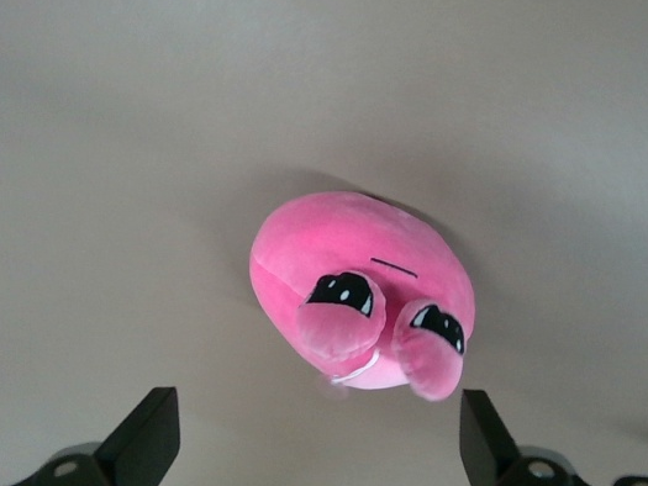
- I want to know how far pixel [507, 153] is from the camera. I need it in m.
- around 0.425m
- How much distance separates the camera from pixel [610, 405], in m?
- around 0.493m
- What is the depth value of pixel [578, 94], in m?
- around 0.404m
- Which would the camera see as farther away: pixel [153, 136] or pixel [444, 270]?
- pixel [153, 136]
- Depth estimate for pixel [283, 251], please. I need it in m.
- around 0.359m
